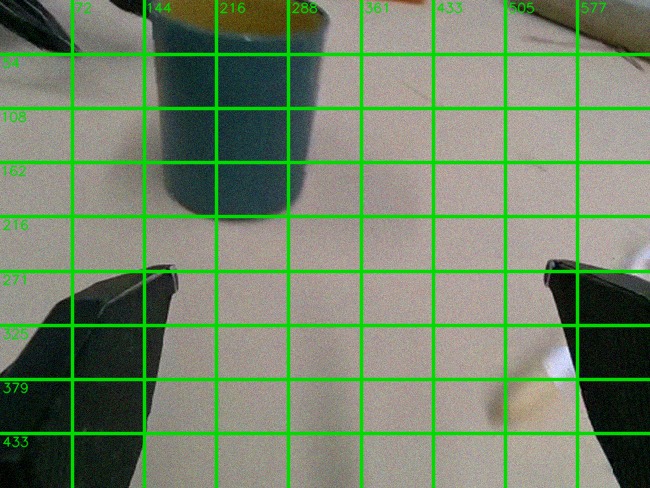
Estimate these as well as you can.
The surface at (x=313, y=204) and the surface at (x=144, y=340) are 9 inches apart.
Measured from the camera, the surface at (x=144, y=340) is 3 inches away.
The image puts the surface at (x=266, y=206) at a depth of 11 inches.
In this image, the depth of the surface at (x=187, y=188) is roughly 11 inches.
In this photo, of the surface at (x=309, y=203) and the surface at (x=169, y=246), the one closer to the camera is the surface at (x=169, y=246).
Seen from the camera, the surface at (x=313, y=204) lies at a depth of 12 inches.
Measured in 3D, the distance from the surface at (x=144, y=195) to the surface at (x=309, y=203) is 3 inches.
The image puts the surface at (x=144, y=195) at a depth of 11 inches.
